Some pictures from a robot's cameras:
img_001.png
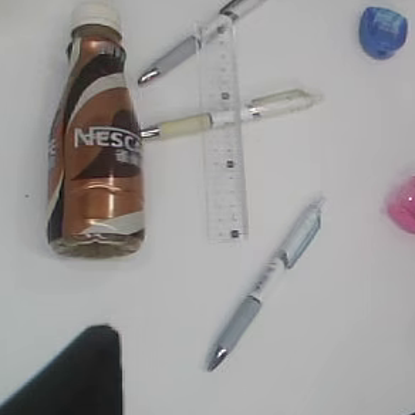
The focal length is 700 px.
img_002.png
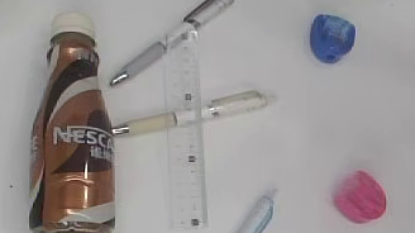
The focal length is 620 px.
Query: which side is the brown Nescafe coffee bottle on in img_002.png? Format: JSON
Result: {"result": "left"}
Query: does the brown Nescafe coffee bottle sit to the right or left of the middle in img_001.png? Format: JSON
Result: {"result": "left"}
